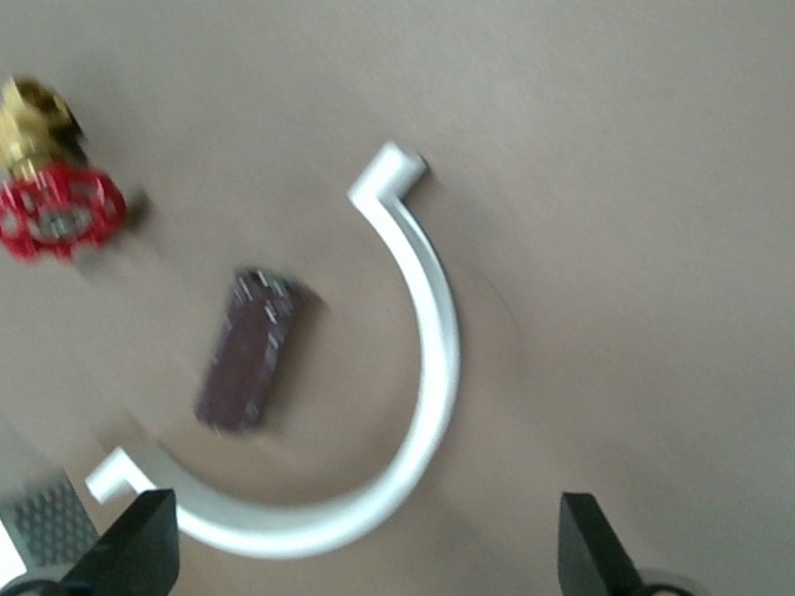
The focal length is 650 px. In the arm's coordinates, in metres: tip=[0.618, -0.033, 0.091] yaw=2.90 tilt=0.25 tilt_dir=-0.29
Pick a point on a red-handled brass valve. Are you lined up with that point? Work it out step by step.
Red-handled brass valve: pixel (44, 190)
Where the gripper would land: (430, 436)
Error right in the picture ≈ -0.144 m
Error up in the picture ≈ 0.093 m
Picture right, in the arm's axes = (cos(yaw), sin(yaw)) = (cos(2.90), sin(2.90)) = (-0.971, 0.239)
Picture up, in the arm's axes = (-sin(yaw), cos(yaw)) = (-0.239, -0.971)
Move = error right · picture right + error up · picture up = -0.144 · (-0.971, 0.239) + 0.093 · (-0.239, -0.971) = (0.118, -0.125) m
Goal = tip + move = (0.618, -0.033) + (0.118, -0.125) = (0.736, -0.158) m
Length of the move = √(0.118² + (-0.125)²) = 0.172 m
Lined up (within 0.02 m)? 0.172 ≥ 0.02, so no
